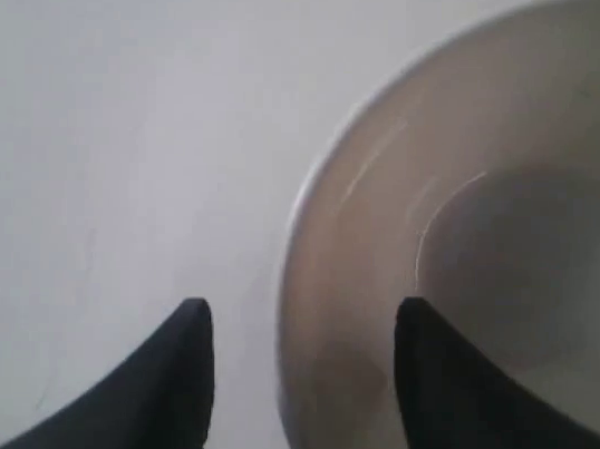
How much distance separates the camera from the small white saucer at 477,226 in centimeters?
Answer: 14.6
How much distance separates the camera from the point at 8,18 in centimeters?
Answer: 15.3
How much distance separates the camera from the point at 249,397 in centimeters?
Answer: 16.0
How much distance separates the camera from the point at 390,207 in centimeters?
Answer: 14.9
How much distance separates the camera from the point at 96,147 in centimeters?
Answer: 15.5
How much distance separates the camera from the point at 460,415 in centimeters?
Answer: 8.0
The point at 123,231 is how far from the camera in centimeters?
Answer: 15.7
